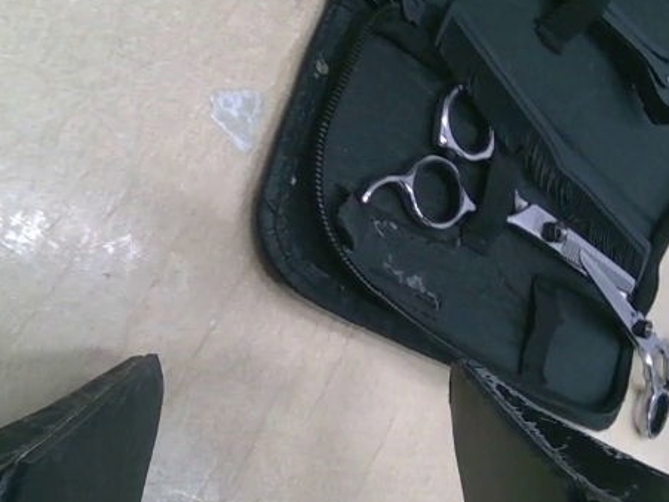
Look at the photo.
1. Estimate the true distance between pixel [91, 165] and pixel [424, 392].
Approx. 13.5 centimeters
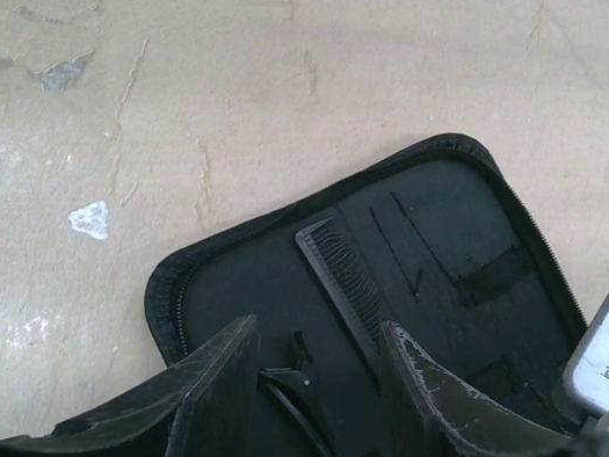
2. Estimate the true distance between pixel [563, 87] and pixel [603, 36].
Approx. 6.7 centimeters
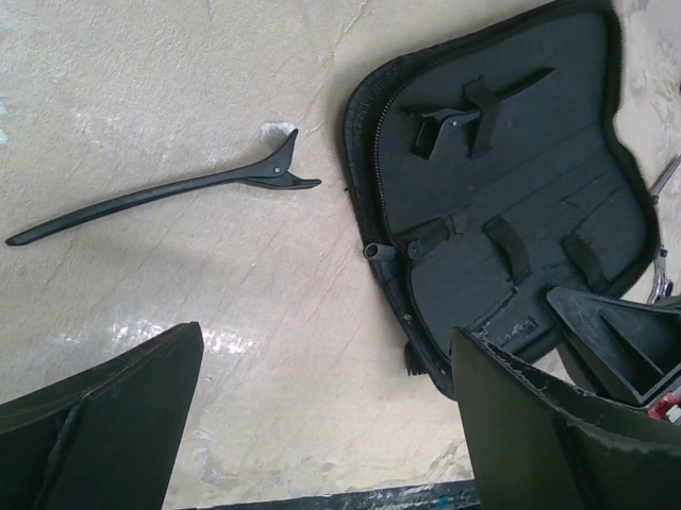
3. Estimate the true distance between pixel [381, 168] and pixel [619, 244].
Approx. 24.7 centimeters
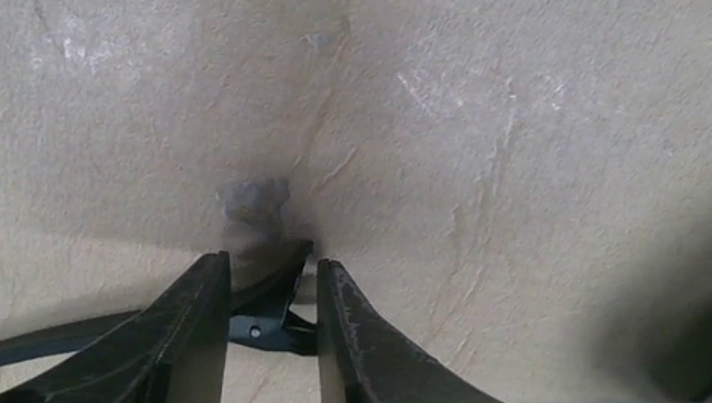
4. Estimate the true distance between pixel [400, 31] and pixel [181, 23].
Approx. 4.3 centimeters
